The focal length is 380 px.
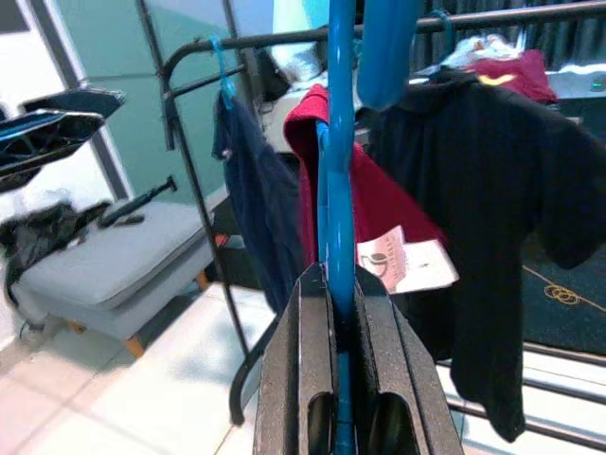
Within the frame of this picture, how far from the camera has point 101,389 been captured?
3.725 ft

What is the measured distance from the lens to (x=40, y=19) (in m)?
1.205

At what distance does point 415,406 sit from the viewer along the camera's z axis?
0.063 metres

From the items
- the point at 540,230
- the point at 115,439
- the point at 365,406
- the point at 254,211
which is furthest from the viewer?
the point at 115,439

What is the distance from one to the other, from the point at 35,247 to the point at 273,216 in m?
0.796

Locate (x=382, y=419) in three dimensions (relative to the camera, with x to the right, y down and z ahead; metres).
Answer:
(0.015, 0.035, 0.067)

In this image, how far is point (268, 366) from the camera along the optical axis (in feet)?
0.238

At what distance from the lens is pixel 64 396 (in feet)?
3.710

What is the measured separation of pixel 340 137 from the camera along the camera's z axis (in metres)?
0.094

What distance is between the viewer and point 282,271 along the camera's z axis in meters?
0.777

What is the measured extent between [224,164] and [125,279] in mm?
505

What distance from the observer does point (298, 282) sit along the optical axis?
0.091m

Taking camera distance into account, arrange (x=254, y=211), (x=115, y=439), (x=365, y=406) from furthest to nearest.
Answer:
(x=115, y=439) > (x=254, y=211) > (x=365, y=406)

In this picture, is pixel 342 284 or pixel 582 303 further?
pixel 582 303

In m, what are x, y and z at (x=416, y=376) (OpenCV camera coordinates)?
(0.021, 0.029, 0.069)

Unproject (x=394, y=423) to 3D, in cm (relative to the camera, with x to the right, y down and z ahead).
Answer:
(1.7, 3.5, 6.6)

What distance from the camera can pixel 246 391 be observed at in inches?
38.42

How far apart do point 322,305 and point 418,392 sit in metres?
0.026

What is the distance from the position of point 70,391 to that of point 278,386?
4.485ft

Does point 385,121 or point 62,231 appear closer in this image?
point 385,121

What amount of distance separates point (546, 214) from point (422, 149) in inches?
7.07

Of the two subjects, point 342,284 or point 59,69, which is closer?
point 342,284

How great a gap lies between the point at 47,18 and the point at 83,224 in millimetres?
667
